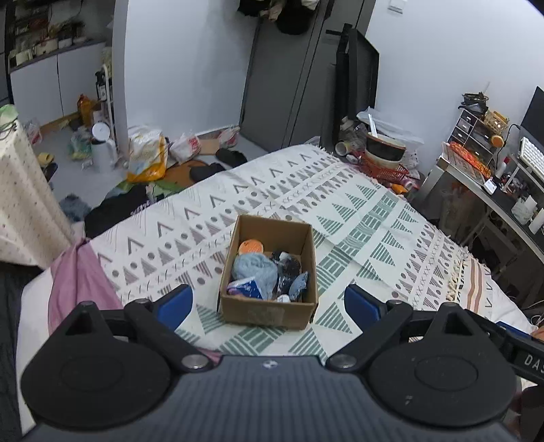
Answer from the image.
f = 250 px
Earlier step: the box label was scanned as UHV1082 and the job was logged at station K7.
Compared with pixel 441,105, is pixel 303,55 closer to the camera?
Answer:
no
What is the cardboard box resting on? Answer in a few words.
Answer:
A table with a patterned cloth
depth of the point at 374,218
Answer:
0.72 m
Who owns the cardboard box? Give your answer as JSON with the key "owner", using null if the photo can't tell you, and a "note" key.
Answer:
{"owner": null, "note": "The photo can't show who owns the box."}
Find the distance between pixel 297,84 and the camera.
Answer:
1.40 m
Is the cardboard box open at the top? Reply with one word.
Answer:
Yes
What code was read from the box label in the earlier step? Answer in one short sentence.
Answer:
The box label was scanned as UHV1082.
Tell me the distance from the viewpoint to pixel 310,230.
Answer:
0.51 m
